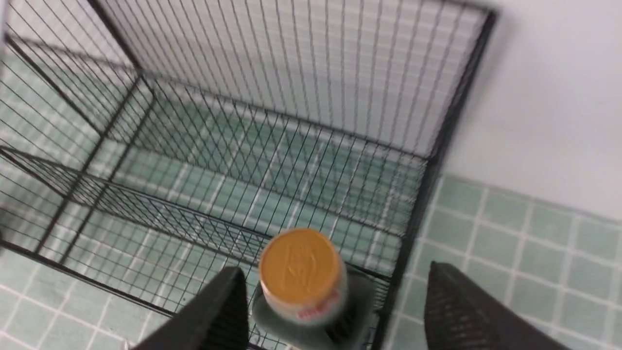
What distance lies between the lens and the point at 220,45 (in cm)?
44.4

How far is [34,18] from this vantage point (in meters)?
0.511

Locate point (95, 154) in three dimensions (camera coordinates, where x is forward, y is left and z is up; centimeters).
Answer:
(60.0, 30.5, 3.8)

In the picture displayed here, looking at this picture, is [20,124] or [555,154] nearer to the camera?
[555,154]

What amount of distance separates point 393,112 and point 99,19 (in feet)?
1.086

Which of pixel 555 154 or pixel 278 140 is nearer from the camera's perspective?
pixel 555 154

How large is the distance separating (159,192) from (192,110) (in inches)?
4.98

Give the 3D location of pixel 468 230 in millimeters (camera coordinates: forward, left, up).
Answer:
(492, -165, -53)

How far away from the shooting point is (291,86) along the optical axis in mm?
466

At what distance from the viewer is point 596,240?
0.475 m

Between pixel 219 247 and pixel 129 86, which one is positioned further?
pixel 129 86

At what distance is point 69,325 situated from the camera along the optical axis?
0.502 metres

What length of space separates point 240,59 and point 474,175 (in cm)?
28.8

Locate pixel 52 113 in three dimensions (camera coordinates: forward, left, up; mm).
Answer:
(648, 391, 103)

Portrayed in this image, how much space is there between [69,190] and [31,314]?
0.513 ft

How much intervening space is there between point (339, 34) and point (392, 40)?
47 mm

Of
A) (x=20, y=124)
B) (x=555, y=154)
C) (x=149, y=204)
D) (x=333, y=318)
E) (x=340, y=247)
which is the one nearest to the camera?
(x=333, y=318)

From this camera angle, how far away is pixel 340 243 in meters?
0.501

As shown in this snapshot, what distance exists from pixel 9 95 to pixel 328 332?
2.266ft

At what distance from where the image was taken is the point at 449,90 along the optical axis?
0.381 meters

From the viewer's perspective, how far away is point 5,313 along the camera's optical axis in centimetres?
51.9

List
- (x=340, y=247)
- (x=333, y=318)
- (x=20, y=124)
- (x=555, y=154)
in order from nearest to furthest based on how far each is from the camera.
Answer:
1. (x=333, y=318)
2. (x=555, y=154)
3. (x=340, y=247)
4. (x=20, y=124)

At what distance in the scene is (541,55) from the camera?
32.2 centimetres
